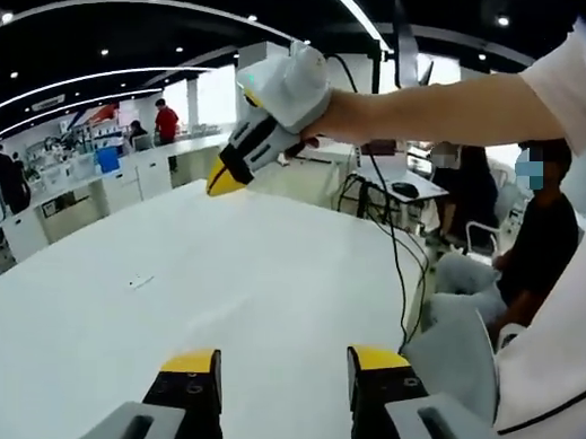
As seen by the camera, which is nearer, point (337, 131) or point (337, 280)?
point (337, 131)

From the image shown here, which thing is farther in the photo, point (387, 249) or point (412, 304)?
point (387, 249)

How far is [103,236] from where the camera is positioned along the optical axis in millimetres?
698

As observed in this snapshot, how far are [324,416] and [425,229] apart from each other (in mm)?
2515

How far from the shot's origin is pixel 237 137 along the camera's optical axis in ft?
0.877

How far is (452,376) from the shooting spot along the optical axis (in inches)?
8.48

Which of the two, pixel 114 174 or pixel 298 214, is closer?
pixel 298 214

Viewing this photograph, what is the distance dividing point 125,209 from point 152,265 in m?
0.573

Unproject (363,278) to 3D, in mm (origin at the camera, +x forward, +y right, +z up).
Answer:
(564, 176, -144)

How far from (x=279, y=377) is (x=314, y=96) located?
0.387 metres

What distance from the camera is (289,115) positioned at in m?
0.202

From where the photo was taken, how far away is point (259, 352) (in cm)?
36.6

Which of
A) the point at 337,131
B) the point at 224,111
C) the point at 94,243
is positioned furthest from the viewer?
the point at 224,111

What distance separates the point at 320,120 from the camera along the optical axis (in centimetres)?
23.7

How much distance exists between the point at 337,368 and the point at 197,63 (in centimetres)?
657.3

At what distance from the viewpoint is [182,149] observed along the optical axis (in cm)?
278.6

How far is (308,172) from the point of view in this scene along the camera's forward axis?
173.65 inches

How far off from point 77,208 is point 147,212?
445.2 centimetres

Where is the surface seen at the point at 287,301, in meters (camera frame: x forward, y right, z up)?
(0.486, -0.011, -0.175)

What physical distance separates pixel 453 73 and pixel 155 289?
16.210 ft

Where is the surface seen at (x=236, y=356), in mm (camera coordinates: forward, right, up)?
(354, -96, -235)

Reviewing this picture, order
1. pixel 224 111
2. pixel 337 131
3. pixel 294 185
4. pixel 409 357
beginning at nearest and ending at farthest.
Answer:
pixel 337 131 < pixel 409 357 < pixel 294 185 < pixel 224 111

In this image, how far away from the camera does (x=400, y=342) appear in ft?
1.256
